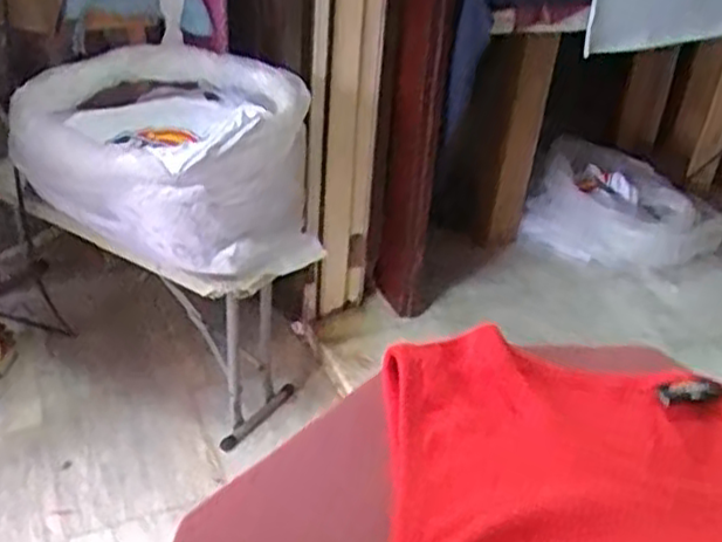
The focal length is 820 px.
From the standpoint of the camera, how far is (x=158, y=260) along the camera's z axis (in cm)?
141.2

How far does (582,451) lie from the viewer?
1.674 ft

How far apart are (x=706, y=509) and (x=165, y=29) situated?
141.7 cm

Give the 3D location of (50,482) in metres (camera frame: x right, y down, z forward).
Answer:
(-0.580, 0.396, 1.535)

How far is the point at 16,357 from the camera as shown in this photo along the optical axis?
1.767m

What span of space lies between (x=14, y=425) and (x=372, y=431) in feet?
4.326

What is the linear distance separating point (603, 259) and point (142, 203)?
1232 mm

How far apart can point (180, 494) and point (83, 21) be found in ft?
3.014

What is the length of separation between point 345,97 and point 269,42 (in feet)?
0.599

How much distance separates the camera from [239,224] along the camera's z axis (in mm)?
1401

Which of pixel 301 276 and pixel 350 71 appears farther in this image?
pixel 301 276

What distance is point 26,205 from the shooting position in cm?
161.8

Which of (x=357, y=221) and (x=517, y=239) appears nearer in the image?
(x=357, y=221)

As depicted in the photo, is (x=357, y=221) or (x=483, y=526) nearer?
(x=483, y=526)

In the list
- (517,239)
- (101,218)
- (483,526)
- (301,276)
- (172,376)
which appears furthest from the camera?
(517,239)

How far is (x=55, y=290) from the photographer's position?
6.665 ft

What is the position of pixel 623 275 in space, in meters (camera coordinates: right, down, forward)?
(0.644, 0.011, 2.002)

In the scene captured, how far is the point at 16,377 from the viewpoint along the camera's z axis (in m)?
1.730

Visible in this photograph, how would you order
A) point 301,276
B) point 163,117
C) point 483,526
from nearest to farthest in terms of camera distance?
point 483,526, point 163,117, point 301,276

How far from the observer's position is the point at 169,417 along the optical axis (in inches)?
69.48

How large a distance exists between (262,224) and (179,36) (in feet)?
1.488

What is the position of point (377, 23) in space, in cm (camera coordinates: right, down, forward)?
(3.0, -45.4, 150.0)

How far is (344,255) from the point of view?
191.3 centimetres
